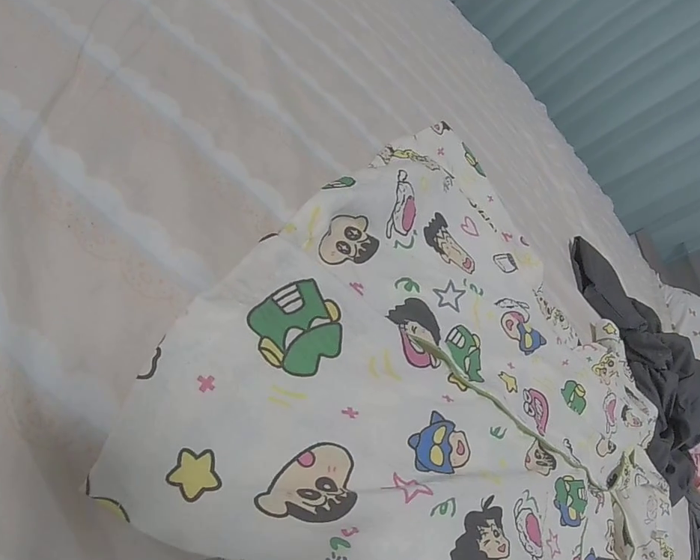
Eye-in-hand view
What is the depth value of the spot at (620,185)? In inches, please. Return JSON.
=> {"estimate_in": 58.2}
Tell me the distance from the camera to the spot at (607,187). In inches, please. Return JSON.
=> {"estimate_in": 59.4}
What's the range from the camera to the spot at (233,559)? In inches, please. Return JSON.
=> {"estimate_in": 5.1}
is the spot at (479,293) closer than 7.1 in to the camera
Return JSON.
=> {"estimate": false}
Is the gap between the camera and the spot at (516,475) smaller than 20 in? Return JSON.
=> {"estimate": true}
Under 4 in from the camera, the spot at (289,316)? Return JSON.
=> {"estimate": false}
